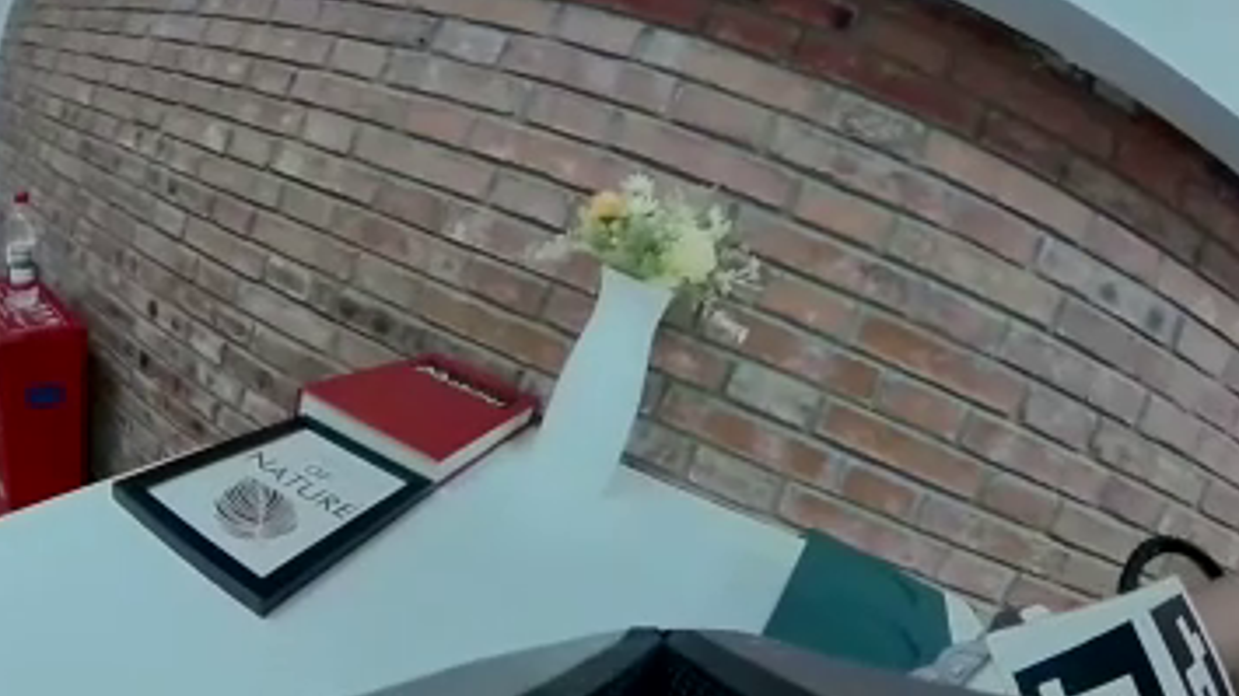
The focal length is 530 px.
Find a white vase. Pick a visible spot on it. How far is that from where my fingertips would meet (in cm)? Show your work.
Where the fingertips would meet: pixel (681, 619), depth: about 11.0 cm
White vase: pixel (582, 442), depth: about 54.7 cm
Ahead = object depth - fingertip depth = 54.7 - 11.0 = 43.7 cm
Right of the fingertips: about -7.3 cm
Down from the fingertips: about 1.5 cm
Total distance = sqrt(ahead^2 + right^2 + down^2) = sqrt(43.7^2 + (-7.3)^2 + 1.5^2) = 44.3 cm
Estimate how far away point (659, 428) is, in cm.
67.0
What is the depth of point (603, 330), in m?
0.531
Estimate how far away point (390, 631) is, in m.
0.294
